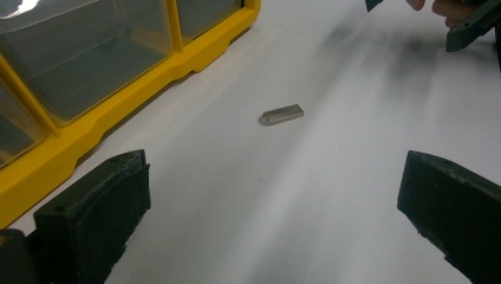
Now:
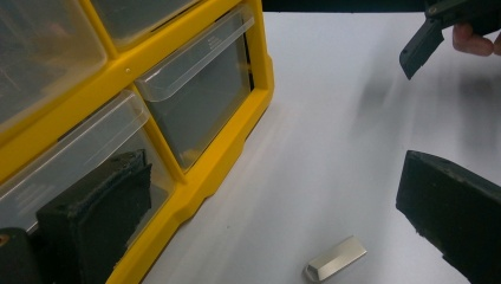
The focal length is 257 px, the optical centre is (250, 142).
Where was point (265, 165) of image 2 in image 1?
[243, 62]
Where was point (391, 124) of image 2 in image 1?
[343, 53]
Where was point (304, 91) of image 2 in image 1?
[283, 23]
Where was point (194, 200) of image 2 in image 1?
[186, 64]
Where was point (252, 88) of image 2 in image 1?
[242, 6]
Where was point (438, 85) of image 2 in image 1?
[385, 37]
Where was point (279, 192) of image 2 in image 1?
[250, 78]
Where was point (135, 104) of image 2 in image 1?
out of view
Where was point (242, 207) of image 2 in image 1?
[221, 83]
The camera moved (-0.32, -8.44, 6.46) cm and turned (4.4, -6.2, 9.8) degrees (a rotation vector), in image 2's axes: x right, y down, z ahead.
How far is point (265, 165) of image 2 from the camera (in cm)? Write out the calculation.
Match in image 1: (243, 62)
Lens distortion: small
With the camera's turn undone = (243, 62) rotated by (-4.4, 6.2, -9.8) degrees = (259, 83)
Disparity in y = 83 - 165 = -82 px
Pixels from centre = 83 - 142 = -59 px
Depth = (focal length * move down - pixels from centre * move ahead) / disparity = (257 * (-8.44) - (-59) * 6.46) / (-82) = (-2169.08 - (-381.14)) / (-82) = -1787.94 / (-82) = 21.8 cm
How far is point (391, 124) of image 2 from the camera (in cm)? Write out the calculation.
Match in image 1: (343, 53)
Lens distortion: small
With the camera's turn undone = (343, 53) rotated by (-4.4, 6.2, -9.8) degrees = (357, 54)
Disparity in y = 54 - 124 = -70 px
Pixels from centre = 54 - 142 = -88 px
Depth = (focal length * move down - pixels from centre * move ahead) / disparity = (257 * (-8.44) - (-88) * 6.46) / (-70) = (-2169.08 - (-568.48)) / (-70) = -1600.6 / (-70) = 22.9 cm
